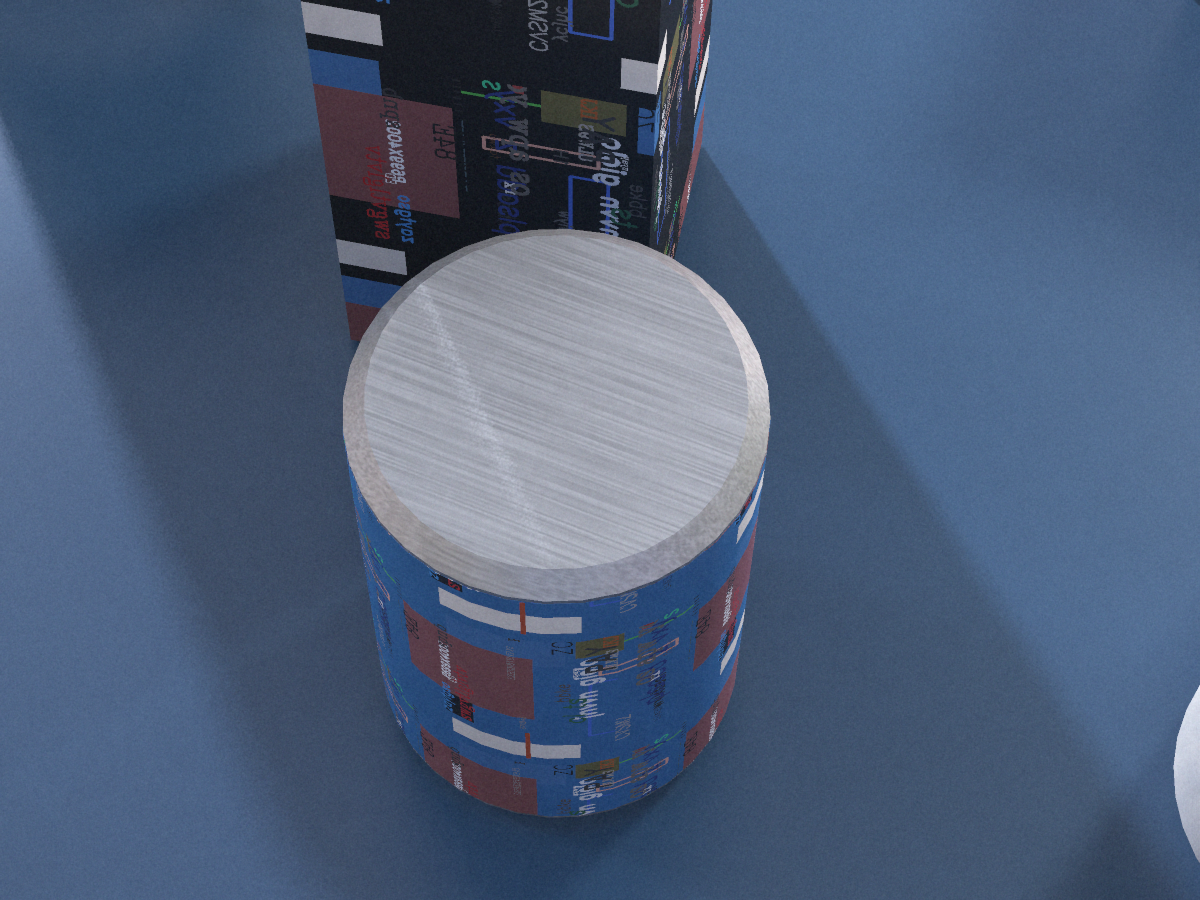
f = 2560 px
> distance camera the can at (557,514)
Around 43 centimetres.
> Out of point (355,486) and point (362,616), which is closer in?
Point (355,486).
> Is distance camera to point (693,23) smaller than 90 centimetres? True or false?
True.
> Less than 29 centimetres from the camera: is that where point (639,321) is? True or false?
False.
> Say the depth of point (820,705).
Around 53 centimetres.
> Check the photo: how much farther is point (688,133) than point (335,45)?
Around 8 centimetres.
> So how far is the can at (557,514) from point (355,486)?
Around 4 centimetres.
